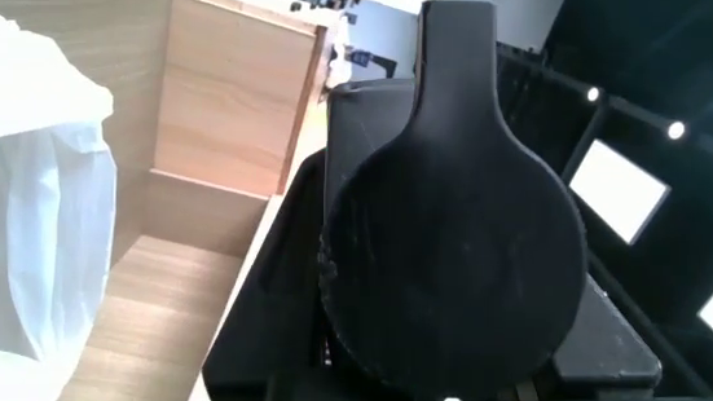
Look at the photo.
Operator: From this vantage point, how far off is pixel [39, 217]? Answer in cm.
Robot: 39.7
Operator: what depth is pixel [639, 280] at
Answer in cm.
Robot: 251.3
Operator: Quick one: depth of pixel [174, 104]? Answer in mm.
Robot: 752
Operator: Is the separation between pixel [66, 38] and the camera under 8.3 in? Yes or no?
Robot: No
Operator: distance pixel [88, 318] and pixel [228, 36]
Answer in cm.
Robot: 48.6
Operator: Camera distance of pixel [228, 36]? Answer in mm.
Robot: 713
